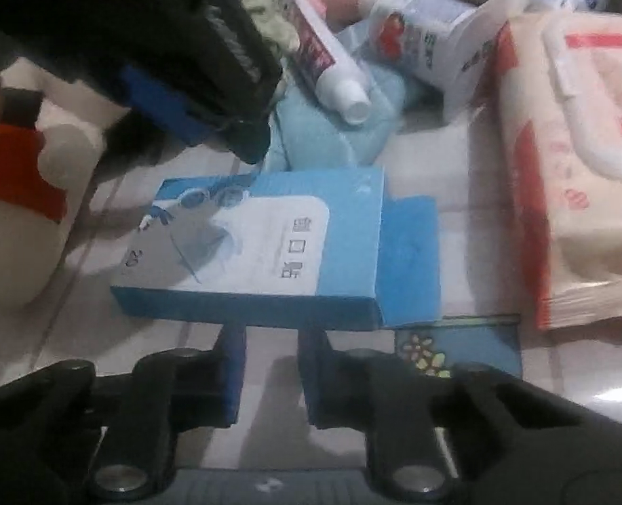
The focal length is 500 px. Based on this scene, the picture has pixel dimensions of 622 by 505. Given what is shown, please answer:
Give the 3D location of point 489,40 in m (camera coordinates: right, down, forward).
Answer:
(0.104, -0.119, 0.259)

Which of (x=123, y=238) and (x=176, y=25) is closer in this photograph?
(x=176, y=25)

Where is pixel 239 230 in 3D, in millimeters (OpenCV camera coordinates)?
(-31, -10, 218)

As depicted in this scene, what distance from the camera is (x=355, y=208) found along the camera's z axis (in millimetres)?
213

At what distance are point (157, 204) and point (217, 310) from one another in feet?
0.219

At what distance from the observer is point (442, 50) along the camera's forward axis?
0.248 metres

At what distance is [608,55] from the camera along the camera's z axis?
201 millimetres

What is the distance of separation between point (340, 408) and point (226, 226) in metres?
0.146

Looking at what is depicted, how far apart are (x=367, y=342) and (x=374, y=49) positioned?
180mm

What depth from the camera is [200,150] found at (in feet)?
0.993

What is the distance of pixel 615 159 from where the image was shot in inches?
6.55

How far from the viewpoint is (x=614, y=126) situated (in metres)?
0.175

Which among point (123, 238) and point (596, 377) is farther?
point (123, 238)

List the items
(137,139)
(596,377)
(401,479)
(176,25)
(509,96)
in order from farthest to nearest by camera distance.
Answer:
(137,139), (509,96), (596,377), (176,25), (401,479)

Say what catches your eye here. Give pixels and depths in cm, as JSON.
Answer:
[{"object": "blue box", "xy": [262, 238], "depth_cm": 21.3}]

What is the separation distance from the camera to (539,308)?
16.9cm

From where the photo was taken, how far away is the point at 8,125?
22.3 cm

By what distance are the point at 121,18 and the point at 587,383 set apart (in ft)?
0.618
